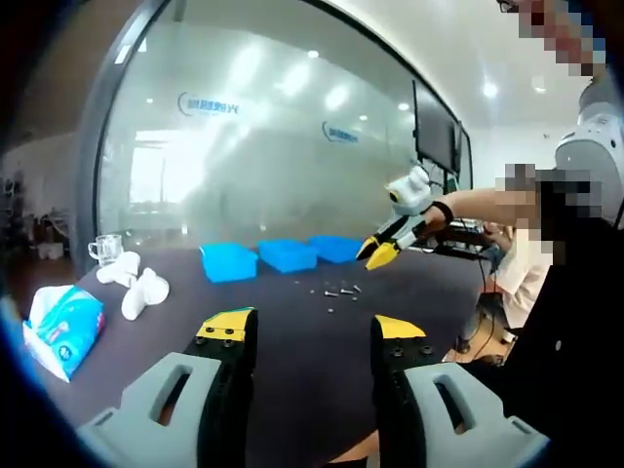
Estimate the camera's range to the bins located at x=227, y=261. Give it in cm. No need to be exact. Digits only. 42
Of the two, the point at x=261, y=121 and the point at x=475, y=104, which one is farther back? point at x=475, y=104
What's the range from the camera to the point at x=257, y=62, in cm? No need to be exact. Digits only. 64
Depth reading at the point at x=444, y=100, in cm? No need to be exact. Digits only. 194
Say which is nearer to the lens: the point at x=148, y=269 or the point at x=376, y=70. point at x=148, y=269
